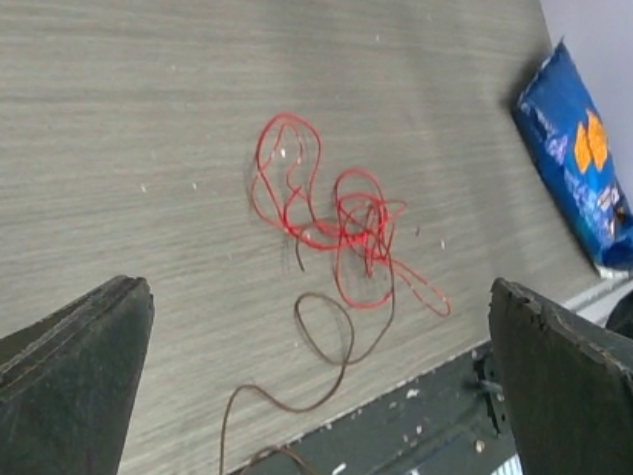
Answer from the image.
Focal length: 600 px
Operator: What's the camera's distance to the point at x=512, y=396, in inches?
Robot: 5.2 in
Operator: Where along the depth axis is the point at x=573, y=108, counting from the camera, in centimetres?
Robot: 69.2 cm
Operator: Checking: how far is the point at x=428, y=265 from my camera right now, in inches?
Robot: 20.3 in
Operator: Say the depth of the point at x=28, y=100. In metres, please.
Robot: 0.318 m
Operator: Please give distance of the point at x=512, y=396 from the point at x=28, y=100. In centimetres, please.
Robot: 29.1 cm
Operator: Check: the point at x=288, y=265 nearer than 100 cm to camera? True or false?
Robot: True
